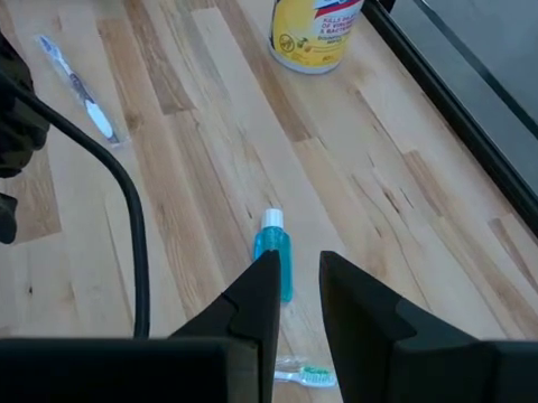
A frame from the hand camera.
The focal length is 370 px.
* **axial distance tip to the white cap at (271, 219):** 24.0 centimetres
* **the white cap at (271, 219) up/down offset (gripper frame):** down 8.8 centimetres
